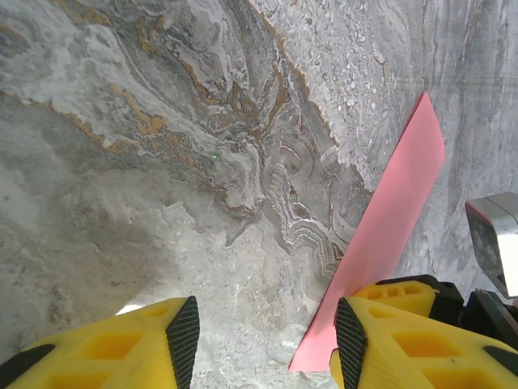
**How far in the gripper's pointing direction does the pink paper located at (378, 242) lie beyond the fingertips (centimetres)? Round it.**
I'd say 12 cm.

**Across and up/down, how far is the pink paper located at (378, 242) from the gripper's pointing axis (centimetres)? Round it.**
Go 8 cm to the right and 5 cm down.

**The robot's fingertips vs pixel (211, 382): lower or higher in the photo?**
In the photo, the robot's fingertips appear higher than pixel (211, 382).

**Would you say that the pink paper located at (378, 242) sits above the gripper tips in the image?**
Yes.

